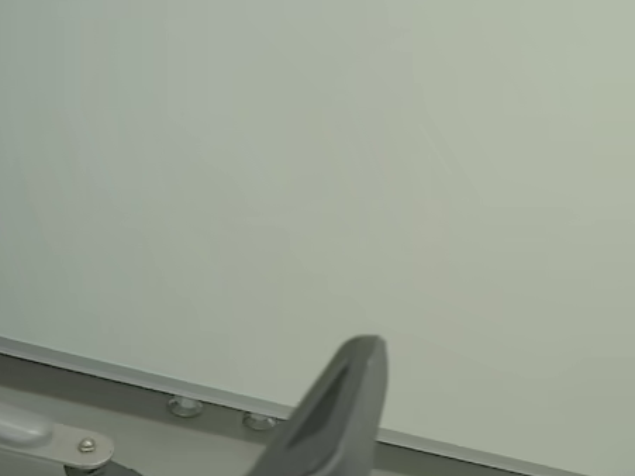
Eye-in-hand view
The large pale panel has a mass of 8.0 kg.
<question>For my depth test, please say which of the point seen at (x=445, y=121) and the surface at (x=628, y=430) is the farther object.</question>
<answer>surface at (x=628, y=430)</answer>
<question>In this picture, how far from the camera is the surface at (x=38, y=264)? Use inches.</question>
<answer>30.5</answer>
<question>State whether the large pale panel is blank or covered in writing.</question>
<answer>Blank</answer>
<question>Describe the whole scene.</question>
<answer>A large, plain, pale greenish-grey surface fills most of the view, with a thin edge running at a slant along its bottom. Below it is a grey strip with two small round, shiny objects. A dark grey tapered finger pokes up from the bottom, and part of a light grey mechanism with a screw is in the lower left corner.</answer>
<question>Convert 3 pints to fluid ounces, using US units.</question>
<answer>48 US fluid ounces</answer>
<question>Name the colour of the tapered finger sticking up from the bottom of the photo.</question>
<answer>Dark grey</answer>
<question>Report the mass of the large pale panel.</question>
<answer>The large pale panel has a mass of 8.0 kg.</answer>
